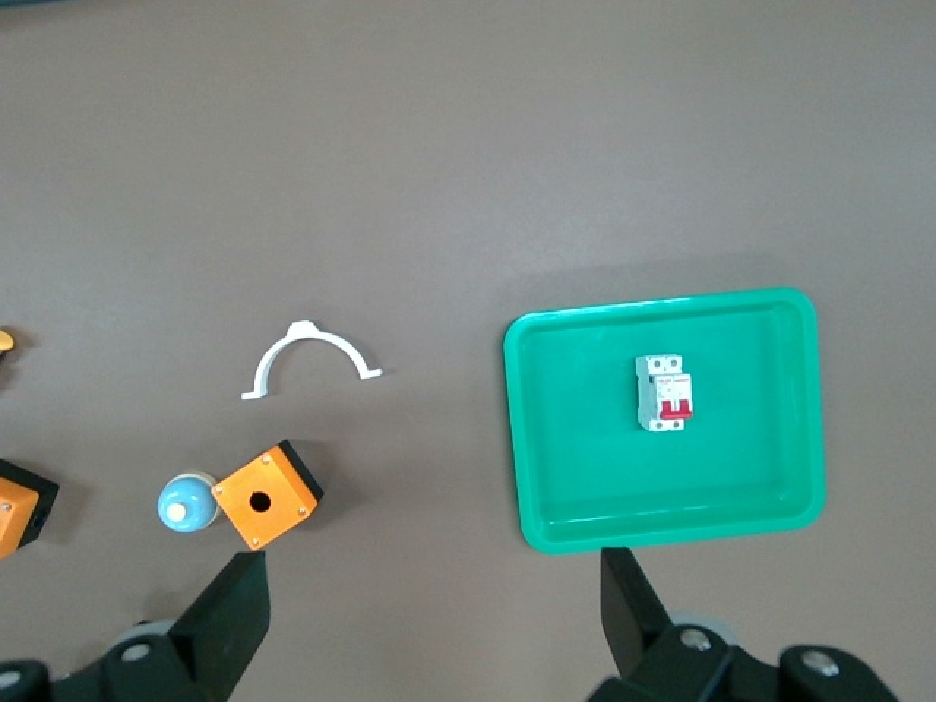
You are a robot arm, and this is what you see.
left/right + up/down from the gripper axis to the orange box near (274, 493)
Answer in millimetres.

182 millimetres to the left / 126 millimetres down

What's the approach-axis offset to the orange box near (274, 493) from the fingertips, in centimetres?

38.9 centimetres

